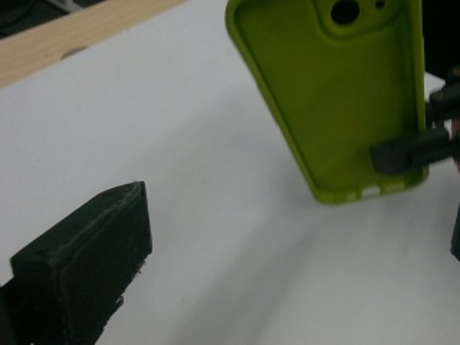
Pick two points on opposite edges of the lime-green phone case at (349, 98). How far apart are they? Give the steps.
Real span ≈ 8.0 cm
Opposite edges: (267, 101), (423, 97)
Apparent span = √((423 − 267)² + (101 − 97)²) = 156 px
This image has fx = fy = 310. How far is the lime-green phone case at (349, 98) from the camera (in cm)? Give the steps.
Distance from the camera = focal length × real span / apparent span = 310 × 8.0 / 156 = 15.9 cm
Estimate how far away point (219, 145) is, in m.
0.27
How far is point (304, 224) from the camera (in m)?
0.24
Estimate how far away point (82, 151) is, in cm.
24.4
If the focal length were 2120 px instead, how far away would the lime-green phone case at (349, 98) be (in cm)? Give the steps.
Distance from the camera = focal length × real span / apparent span = 2120 × 8.0 / 156 = 108.7 cm
